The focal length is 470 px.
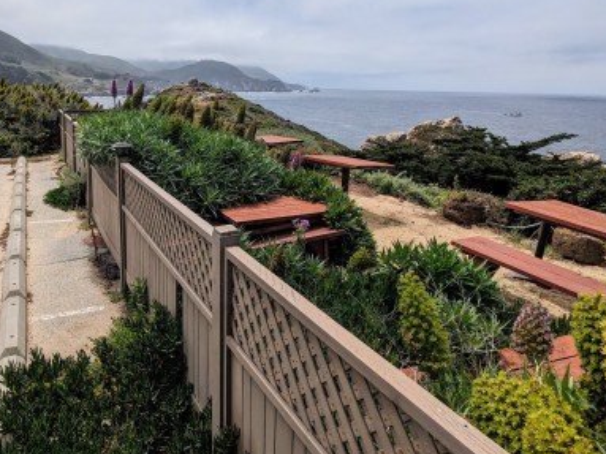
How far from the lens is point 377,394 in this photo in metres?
1.61

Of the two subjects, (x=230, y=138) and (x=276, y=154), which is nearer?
(x=230, y=138)

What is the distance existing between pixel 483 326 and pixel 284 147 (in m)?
8.51

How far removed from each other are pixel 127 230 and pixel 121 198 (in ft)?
1.19

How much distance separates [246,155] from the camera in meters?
6.37

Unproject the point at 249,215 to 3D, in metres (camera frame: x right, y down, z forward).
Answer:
(-0.63, -0.13, 5.46)

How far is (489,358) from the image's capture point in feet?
12.9

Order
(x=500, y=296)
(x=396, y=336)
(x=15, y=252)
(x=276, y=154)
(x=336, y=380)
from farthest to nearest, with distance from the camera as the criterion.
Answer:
(x=276, y=154), (x=15, y=252), (x=500, y=296), (x=396, y=336), (x=336, y=380)

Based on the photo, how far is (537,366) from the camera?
2.86 meters

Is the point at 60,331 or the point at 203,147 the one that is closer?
the point at 60,331

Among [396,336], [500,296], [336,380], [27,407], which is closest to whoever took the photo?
[336,380]

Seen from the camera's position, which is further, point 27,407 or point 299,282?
point 299,282

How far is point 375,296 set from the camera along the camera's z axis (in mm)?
4287

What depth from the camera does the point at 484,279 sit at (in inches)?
196

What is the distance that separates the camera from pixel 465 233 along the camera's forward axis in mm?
9489

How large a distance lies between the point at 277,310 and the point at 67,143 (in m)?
11.3

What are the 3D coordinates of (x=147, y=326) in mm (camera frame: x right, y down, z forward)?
(-1220, 776, 3688)

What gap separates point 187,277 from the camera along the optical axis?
3248mm

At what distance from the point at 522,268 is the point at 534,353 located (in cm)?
246

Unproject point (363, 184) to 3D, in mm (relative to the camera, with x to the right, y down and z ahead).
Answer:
(1606, -1175, 12827)

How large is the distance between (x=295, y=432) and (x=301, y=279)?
89.5 inches

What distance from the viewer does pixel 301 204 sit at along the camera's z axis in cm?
616

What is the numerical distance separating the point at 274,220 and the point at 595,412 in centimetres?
398
